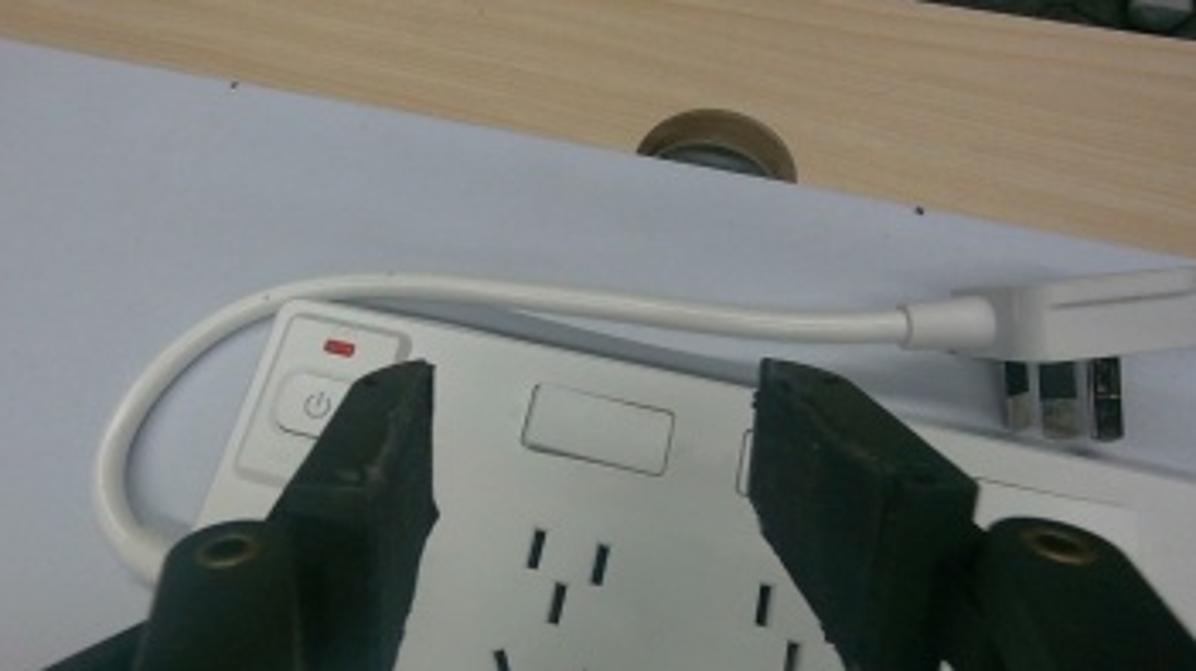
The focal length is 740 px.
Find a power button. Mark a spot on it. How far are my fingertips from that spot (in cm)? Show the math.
Where the fingertips would meet: at (585, 416), depth ≈ 11.2 cm
Power button: at (308, 396), depth ≈ 15.7 cm
Ahead = object depth − fingertip depth = 15.7 − 11.2 = 4.5 cm
Right of the fingertips ≈ -5.5 cm
Down from the fingertips ≈ -0.2 cm
Straight-line distance = √(ahead² + right² + down²) = √(4.5² + (-5.5)² + (-0.2)²) = 7.1 cm
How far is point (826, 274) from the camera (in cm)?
18.8
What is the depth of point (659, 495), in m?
0.146
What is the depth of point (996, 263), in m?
0.184
